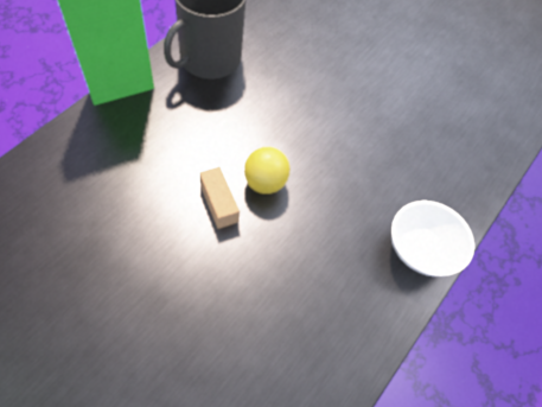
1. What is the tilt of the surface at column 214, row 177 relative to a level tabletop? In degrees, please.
0
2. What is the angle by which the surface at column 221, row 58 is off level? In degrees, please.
89
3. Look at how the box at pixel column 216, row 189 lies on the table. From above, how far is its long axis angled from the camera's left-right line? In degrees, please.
67
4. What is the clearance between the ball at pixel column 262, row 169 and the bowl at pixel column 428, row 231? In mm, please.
131
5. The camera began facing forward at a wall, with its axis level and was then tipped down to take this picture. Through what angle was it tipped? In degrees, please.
60
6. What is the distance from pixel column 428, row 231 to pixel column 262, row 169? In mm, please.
216
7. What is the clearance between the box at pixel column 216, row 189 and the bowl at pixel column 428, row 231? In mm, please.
174
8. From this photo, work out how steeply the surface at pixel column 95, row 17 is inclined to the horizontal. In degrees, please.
90
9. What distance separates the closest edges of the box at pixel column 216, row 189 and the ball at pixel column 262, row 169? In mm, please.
22
